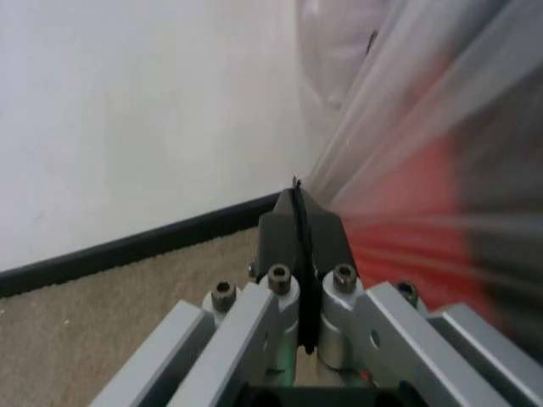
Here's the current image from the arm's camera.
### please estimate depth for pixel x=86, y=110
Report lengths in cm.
34.5 cm

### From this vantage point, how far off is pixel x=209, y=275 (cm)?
48.0 cm

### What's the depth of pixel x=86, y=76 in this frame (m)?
0.322 m

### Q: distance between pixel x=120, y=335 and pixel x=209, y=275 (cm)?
16.0 cm

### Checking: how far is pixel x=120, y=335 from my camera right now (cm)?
44.8 cm

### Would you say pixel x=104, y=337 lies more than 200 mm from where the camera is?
yes

